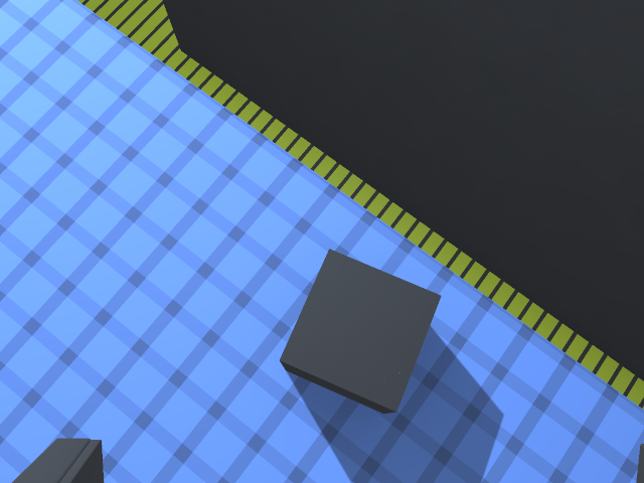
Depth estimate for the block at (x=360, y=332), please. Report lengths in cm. 21.9 cm
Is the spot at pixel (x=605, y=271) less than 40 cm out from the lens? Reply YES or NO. NO
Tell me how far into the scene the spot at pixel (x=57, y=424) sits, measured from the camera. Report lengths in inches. 9.9 in
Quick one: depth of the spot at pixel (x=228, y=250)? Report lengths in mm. 272 mm
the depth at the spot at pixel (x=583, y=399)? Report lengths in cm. 25.5 cm
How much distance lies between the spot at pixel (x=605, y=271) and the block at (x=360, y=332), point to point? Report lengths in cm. 81.7 cm
